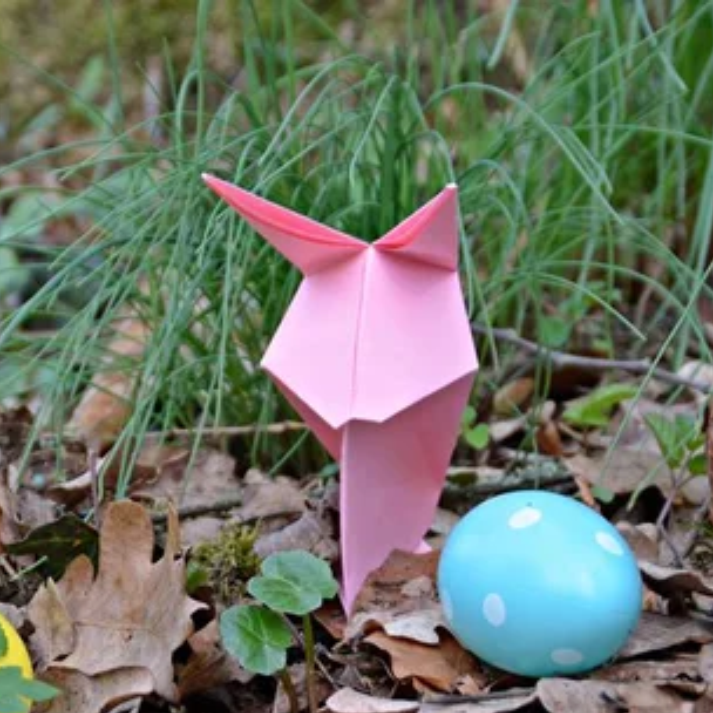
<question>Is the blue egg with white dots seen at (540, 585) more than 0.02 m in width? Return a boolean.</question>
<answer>True</answer>
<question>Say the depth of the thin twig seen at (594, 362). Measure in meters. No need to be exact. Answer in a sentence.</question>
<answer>The picture puts the thin twig seen at (594, 362) at a depth of 0.67 m.</answer>
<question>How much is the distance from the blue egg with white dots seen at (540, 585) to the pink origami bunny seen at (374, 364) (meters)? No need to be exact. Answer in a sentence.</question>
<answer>The pink origami bunny seen at (374, 364) lies at a distance from the blue egg with white dots seen at (540, 585) of about 0.08 m.</answer>
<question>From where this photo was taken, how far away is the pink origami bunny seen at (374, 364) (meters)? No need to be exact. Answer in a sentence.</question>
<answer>In camera coordinates, the pink origami bunny seen at (374, 364) has a depth of 0.56 m.</answer>
